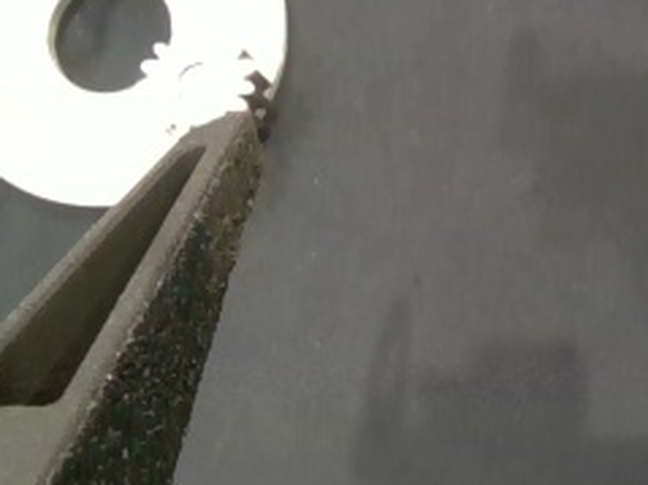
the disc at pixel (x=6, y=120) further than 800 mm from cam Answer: Nope.
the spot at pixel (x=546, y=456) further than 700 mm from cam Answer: Nope.
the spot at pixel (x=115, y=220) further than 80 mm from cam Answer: Yep.
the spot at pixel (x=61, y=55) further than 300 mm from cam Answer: Yep.
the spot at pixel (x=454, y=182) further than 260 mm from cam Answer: Yep.
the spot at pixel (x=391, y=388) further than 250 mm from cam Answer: Yep.
